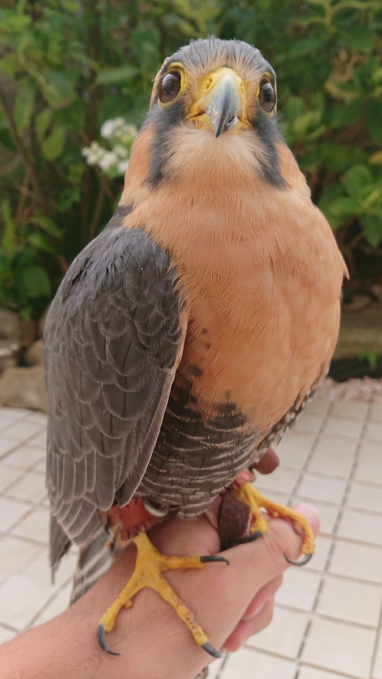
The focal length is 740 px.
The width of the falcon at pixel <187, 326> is 11.2 cm.
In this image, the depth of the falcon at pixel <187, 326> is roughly 28.5 cm.
